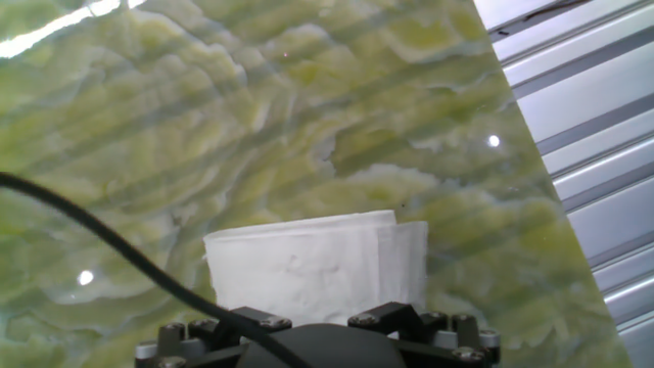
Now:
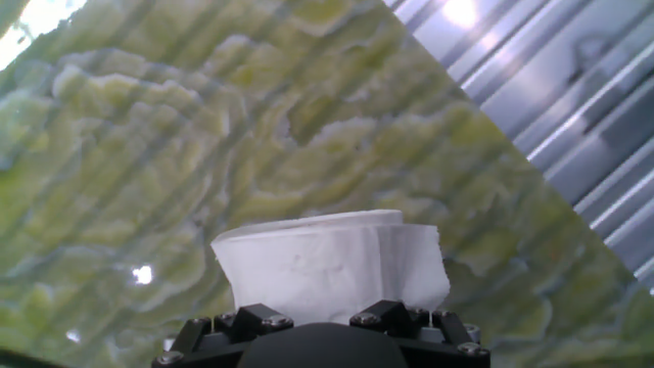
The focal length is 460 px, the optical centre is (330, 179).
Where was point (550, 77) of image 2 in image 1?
out of view
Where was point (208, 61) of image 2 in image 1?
[272, 41]
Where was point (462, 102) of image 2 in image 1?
[548, 200]
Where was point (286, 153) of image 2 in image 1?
[317, 178]
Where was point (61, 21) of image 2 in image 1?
out of view
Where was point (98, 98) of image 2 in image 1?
[130, 33]
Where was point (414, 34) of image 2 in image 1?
[518, 100]
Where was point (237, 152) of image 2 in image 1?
[260, 155]
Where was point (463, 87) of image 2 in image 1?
[555, 183]
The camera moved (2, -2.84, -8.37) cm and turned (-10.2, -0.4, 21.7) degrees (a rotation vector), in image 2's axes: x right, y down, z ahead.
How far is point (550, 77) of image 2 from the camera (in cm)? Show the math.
Same point in image 1: out of view, so can't triangulate
Estimated depth ~ 36.7 cm
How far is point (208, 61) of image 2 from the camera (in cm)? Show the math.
Same point in image 1: (272, 41)
Lens distortion: small
Without the rotation = (272, 41) rotated by (10.2, 0.4, -21.7) degrees = (205, -18)
Shift in y = -18 - 61 = -79 px
Pixels from centre = -18 - 179 = -197 px
Depth = (focal length * move down - pixels from centre * move ahead) / shift = (460 * (-2.84) - (-197) * (-8.37)) / (-79) = (-1306.4 - 1648.89) / (-79) = -2955.29 / (-79) = 37.4 cm
